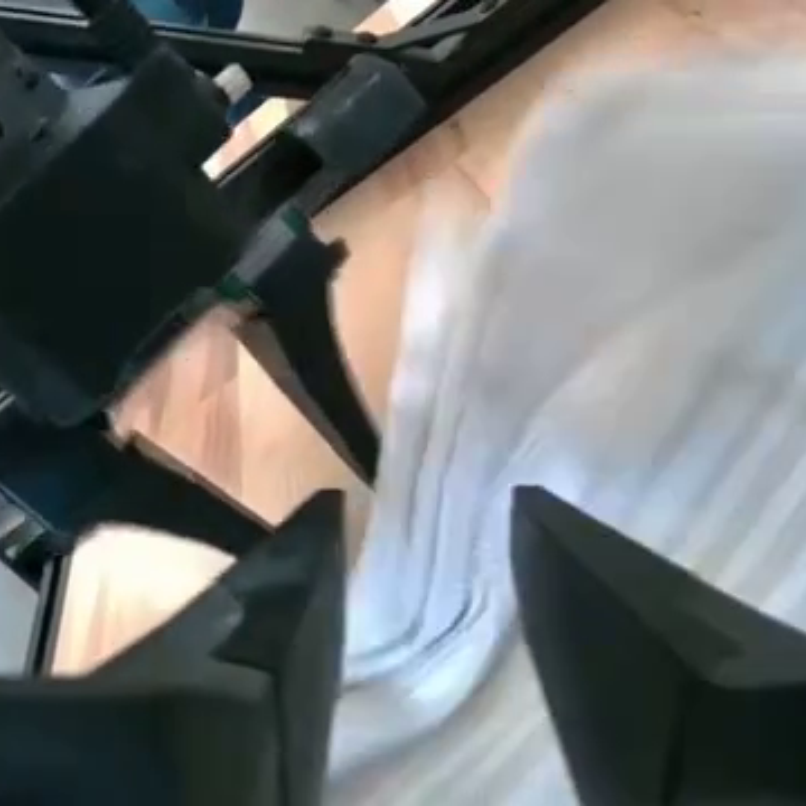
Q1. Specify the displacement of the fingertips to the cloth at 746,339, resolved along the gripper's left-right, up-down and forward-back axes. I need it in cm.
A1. right: 8.2 centimetres, up: 0.9 centimetres and forward: 7.5 centimetres

